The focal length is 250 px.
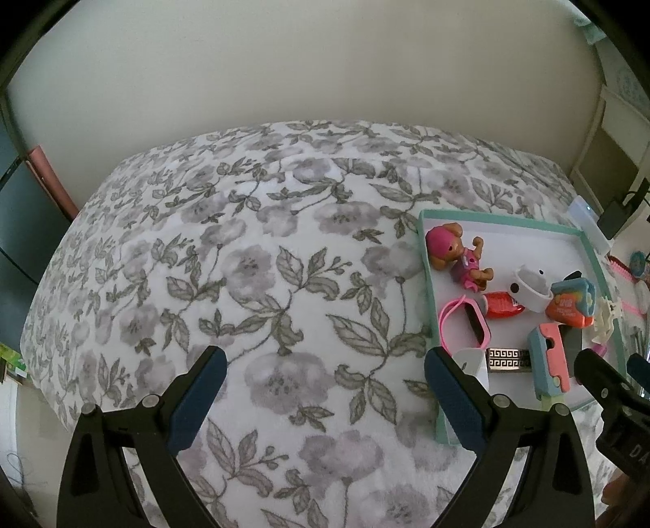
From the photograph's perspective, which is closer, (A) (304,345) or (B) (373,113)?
(A) (304,345)

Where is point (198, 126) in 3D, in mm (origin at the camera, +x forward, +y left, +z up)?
(505, 328, 402)

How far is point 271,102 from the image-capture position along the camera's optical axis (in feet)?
1.469

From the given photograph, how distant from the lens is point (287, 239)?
0.939 ft

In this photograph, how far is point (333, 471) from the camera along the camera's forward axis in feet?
0.525

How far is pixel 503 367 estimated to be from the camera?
0.169 metres

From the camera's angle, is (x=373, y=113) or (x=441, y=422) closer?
(x=441, y=422)

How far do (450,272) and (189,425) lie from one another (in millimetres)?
254

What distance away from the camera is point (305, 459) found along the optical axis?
6.60 inches

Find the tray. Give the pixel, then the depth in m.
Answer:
[427, 260], 0.217 m

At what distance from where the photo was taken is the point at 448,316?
215mm

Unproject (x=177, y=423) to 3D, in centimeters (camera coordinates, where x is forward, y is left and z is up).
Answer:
(6.0, 4.7, -4.6)

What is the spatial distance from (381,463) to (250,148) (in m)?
0.512

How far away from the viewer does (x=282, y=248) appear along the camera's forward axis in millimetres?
280

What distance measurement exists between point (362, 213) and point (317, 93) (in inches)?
13.52

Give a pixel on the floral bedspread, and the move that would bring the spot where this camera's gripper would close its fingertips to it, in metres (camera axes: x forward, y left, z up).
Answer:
[244,264], offset (0.144, 0.090, 0.052)

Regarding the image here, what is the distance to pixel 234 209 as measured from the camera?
32.5 cm

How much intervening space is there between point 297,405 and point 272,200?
257 mm

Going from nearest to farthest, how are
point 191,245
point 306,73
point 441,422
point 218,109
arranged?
1. point 441,422
2. point 191,245
3. point 306,73
4. point 218,109
